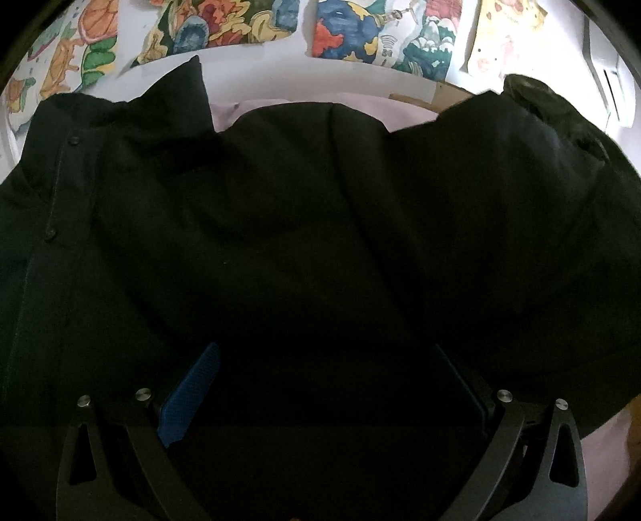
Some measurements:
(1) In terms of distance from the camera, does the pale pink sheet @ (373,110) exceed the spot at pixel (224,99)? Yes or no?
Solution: No.
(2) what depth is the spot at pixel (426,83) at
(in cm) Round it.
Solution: About 32 cm.
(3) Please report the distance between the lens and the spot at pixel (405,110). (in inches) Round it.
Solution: About 8 in.
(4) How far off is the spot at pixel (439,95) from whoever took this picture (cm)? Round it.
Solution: About 32 cm.
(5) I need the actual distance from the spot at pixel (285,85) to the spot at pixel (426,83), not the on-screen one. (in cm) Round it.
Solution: About 25 cm.
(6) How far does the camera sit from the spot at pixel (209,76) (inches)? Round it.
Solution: About 9 in.
